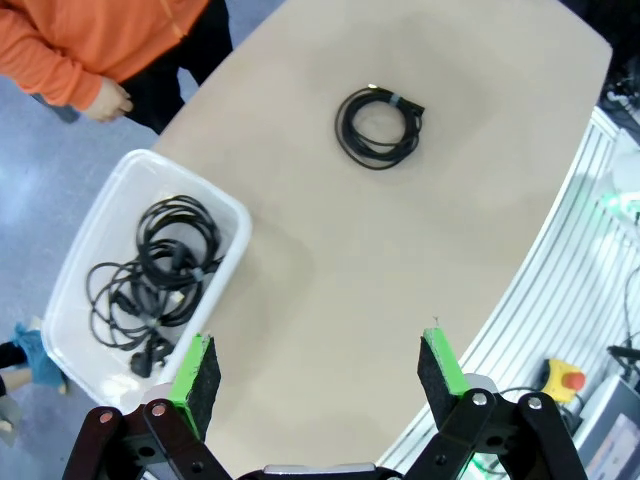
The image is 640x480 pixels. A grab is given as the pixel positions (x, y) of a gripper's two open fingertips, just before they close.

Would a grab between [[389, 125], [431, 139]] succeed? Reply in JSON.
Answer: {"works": true}

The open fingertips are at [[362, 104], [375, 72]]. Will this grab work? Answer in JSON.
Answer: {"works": false, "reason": "finger_hits_object"}

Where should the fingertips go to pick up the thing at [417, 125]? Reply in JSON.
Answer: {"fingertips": [[396, 129], [426, 138]]}

